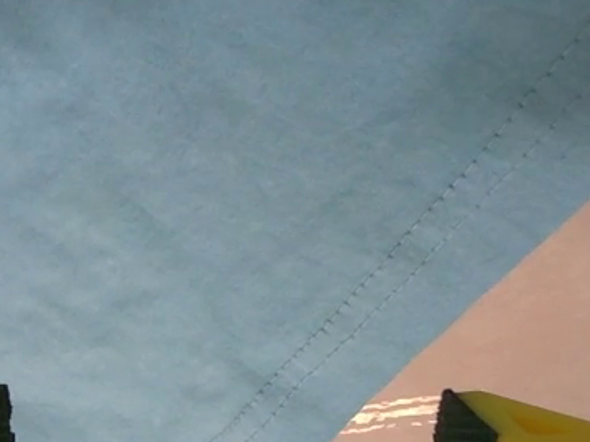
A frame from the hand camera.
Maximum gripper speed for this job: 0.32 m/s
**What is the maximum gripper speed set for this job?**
0.32 m/s

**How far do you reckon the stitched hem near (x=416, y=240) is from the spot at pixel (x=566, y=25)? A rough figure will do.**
From the stitched hem near (x=416, y=240) to the spot at pixel (x=566, y=25) it is 52 millimetres.

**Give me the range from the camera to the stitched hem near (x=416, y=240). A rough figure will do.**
The camera sees the stitched hem near (x=416, y=240) at a depth of 144 millimetres.

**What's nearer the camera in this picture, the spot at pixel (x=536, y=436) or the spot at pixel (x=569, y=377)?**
Of the spot at pixel (x=536, y=436) and the spot at pixel (x=569, y=377), the one in front from the camera's view is the spot at pixel (x=536, y=436).

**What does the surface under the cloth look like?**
Smooth, shiny and pinkish

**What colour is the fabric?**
Light blue

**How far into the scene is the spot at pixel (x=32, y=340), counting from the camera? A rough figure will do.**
In this image, the depth of the spot at pixel (x=32, y=340) is roughly 193 millimetres.

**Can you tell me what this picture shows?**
A close-up of light blue fabric with two diagonal lines of stitching near its edge, lying over a shiny pinkish surface, with part of a yellow and black gripper at the bottom.

